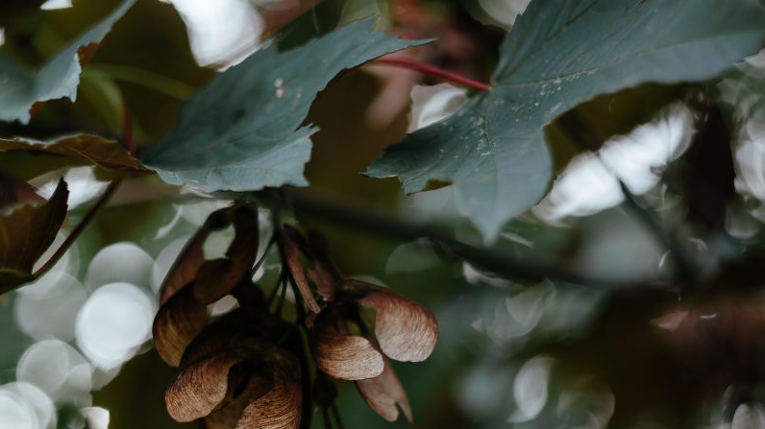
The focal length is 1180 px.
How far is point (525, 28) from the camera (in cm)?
29.7
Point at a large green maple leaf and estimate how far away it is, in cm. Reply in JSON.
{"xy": [261, 114], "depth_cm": 28.8}
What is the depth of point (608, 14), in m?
0.278
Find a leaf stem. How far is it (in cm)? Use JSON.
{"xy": [433, 72], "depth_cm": 32.3}
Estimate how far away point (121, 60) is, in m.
0.468
